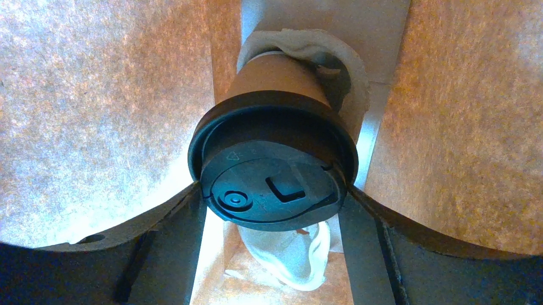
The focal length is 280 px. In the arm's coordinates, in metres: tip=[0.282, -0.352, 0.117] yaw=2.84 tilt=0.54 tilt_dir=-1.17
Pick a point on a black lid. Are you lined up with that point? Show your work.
Black lid: at (271, 184)
Where the gripper would land: (274, 190)
Gap right in the picture ≈ 0.005 m
Gap up in the picture ≈ 0.015 m
Picture right, in the arm's axes = (cos(yaw), sin(yaw)) = (cos(2.84), sin(2.84)) = (-0.955, 0.297)
Picture up, in the arm's axes = (-sin(yaw), cos(yaw)) = (-0.297, -0.955)
Move = gap right * picture right + gap up * picture up = 0.005 * (-0.955, 0.297) + 0.015 * (-0.297, -0.955) = (-0.009, -0.013) m
Target = tip + move = (0.282, -0.352) + (-0.009, -0.013) = (0.273, -0.365) m
Distance to move = sqrt((-0.009)^2 + (-0.013)^2) = 0.016 m
Lined up (within 0.02 m)? 0.016 < 0.02, so yes
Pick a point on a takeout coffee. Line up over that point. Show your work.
Takeout coffee: at (277, 76)
Where the gripper would land: (274, 190)
Gap right in the picture ≈ -0.011 m
Gap up in the picture ≈ 0.053 m
Picture right, in the arm's axes = (cos(yaw), sin(yaw)) = (cos(2.84), sin(2.84)) = (-0.955, 0.297)
Picture up, in the arm's axes = (-sin(yaw), cos(yaw)) = (-0.297, -0.955)
Move = gap right * picture right + gap up * picture up = -0.011 * (-0.955, 0.297) + 0.053 * (-0.297, -0.955) = (-0.005, -0.054) m
Target = tip + move = (0.282, -0.352) + (-0.005, -0.054) = (0.277, -0.406) m
Distance to move = sqrt((-0.005)^2 + (-0.054)^2) = 0.054 m
Lined up before the move (within 0.02 m)? 0.054 >= 0.02, so no
